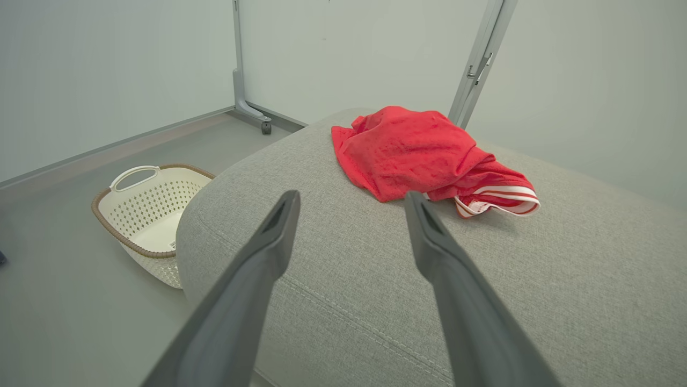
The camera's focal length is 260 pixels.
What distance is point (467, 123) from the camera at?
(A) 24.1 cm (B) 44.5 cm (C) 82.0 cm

C

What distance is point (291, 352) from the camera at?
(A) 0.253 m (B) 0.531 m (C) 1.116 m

A

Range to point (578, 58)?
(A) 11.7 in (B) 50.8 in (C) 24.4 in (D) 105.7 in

C

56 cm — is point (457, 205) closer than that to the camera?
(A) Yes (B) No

A

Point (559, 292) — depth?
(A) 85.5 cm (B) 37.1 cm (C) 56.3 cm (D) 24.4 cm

D

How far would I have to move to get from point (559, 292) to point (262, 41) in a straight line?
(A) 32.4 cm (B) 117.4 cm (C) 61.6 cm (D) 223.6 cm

B

